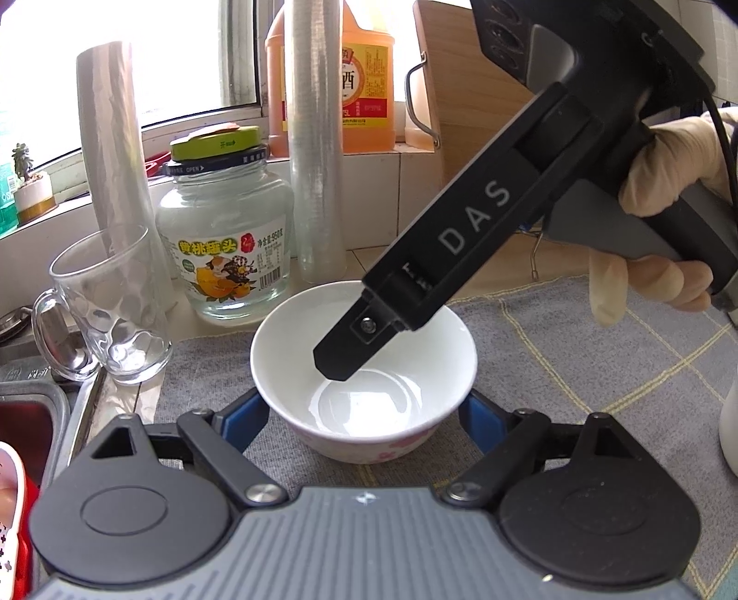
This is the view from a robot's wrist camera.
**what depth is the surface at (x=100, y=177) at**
19.2 cm

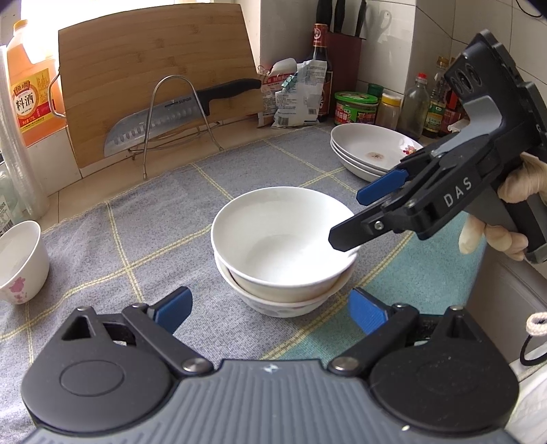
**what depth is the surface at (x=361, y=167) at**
33.8 cm

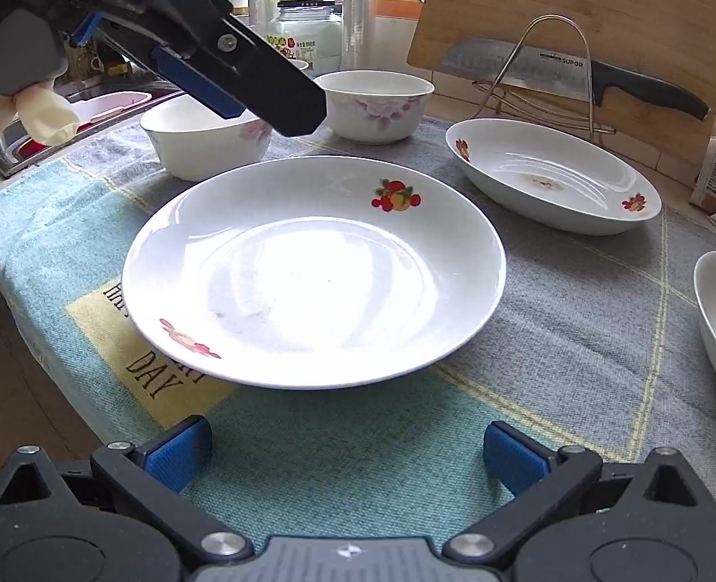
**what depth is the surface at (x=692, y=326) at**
20.2 cm

